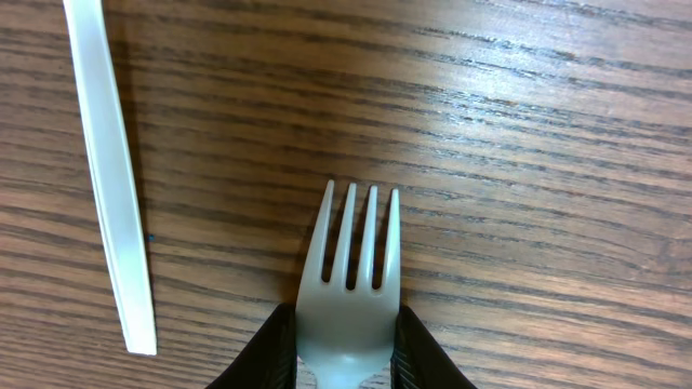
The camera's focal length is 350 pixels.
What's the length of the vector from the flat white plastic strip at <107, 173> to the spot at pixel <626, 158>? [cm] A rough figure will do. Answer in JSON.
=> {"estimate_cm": 13}
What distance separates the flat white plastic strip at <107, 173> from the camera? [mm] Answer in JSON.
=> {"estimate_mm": 89}
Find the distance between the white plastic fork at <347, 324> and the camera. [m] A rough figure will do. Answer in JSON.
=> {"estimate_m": 0.09}
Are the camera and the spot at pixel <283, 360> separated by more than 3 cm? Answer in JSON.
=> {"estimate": true}
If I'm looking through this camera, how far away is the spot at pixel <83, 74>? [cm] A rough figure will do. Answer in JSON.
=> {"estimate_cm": 8}
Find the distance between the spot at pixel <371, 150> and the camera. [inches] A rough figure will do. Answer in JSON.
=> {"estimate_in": 3}
